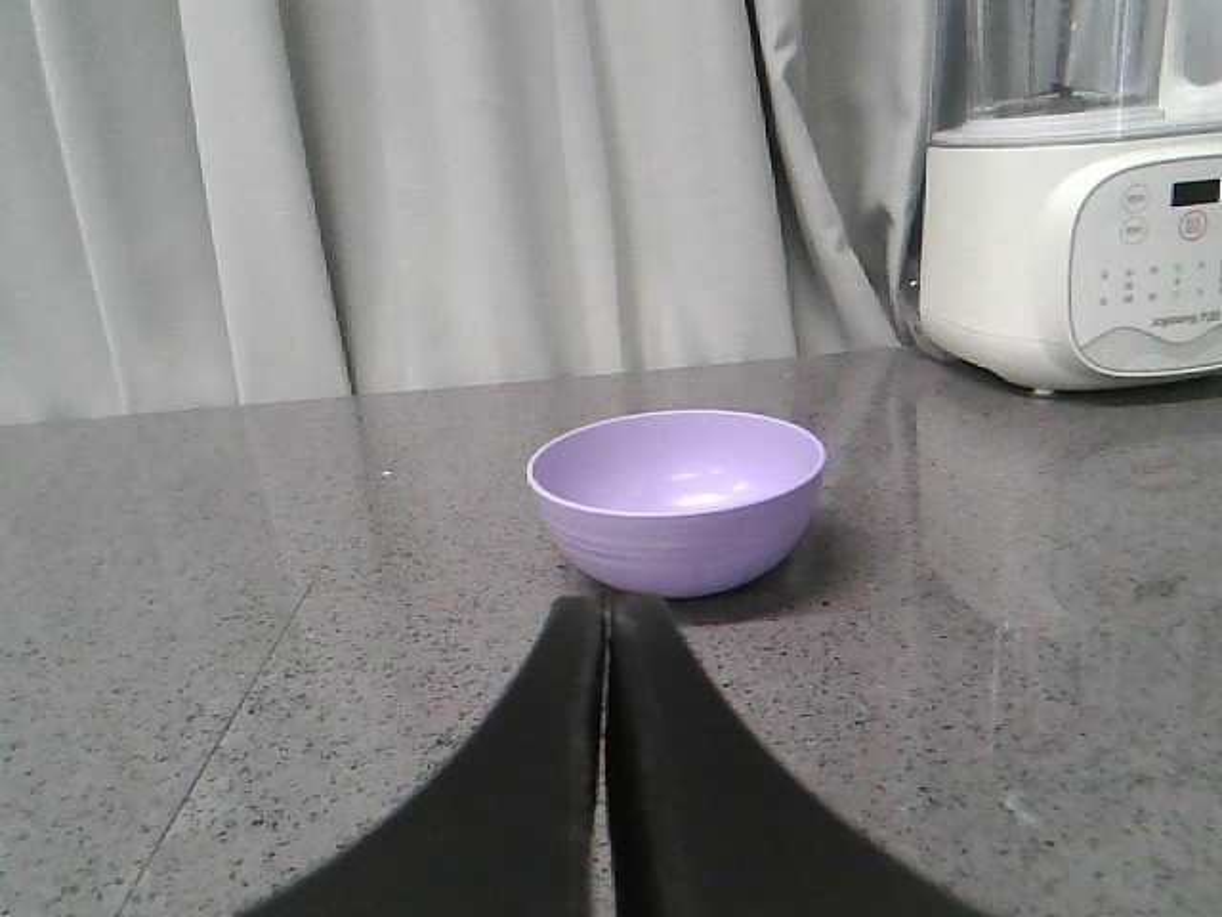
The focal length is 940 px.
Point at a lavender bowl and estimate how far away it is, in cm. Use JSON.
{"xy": [669, 526], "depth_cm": 36.6}
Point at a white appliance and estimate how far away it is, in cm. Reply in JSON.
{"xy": [1072, 239], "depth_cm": 56.8}
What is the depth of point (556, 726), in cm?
8.4
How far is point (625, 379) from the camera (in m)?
0.777
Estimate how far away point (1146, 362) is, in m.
0.592
